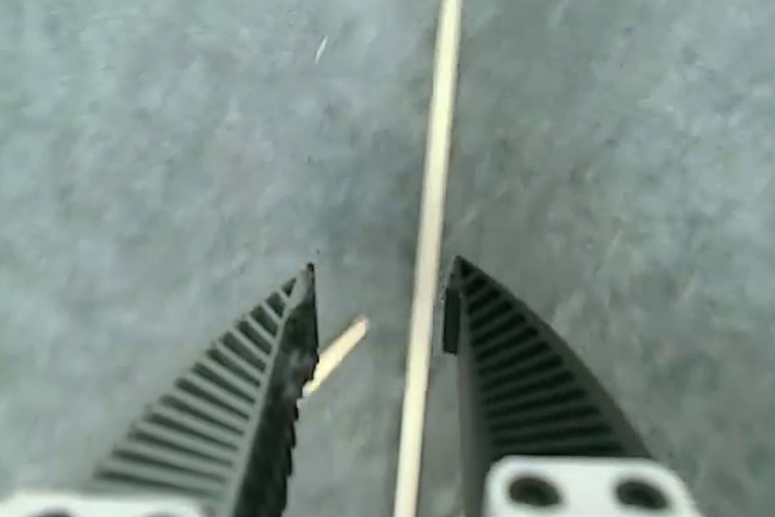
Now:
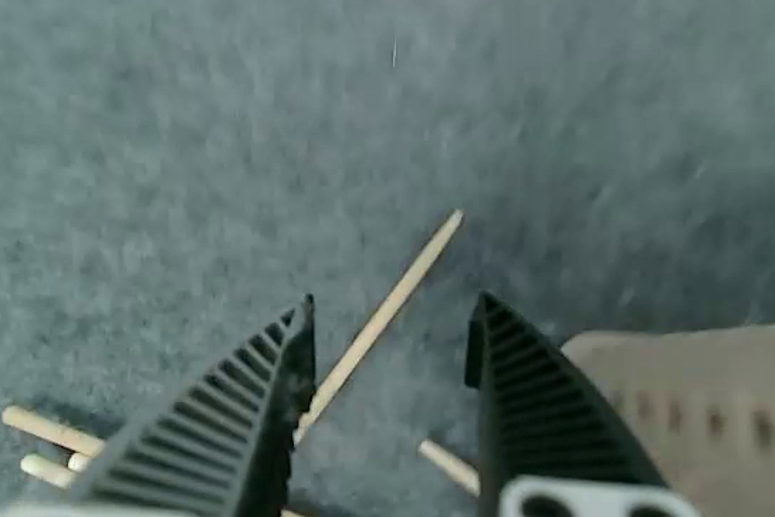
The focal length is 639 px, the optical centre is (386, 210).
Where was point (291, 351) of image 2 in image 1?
on the gripper
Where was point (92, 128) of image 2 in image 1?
out of view
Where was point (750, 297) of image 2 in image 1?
hidden
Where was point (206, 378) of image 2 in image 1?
on the gripper
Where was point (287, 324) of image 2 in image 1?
on the gripper
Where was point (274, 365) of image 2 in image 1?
on the gripper
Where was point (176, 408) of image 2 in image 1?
on the gripper
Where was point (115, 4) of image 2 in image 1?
out of view
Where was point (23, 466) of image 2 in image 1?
out of view
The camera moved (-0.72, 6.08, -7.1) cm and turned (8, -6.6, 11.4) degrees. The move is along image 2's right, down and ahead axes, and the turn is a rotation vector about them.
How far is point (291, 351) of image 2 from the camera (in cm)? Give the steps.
Match in image 1: it moves with the camera, so can't triangulate
Depth by eye ≈ 10.9 cm
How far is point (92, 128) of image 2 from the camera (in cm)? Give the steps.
Match in image 1: out of view, so can't triangulate
Depth by eye ≈ 23.2 cm
